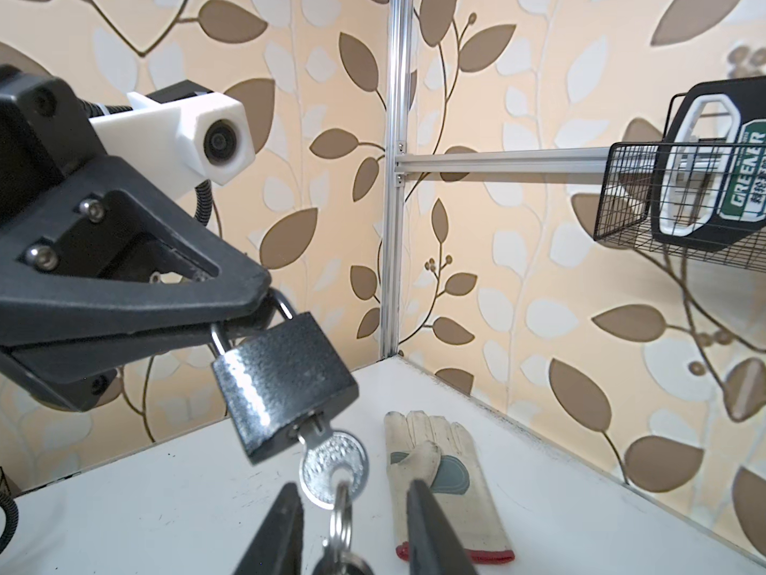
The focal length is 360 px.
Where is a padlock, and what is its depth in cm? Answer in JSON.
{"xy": [287, 385], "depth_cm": 9.1}
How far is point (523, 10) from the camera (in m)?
0.554
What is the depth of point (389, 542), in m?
0.072
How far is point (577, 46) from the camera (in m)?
0.502
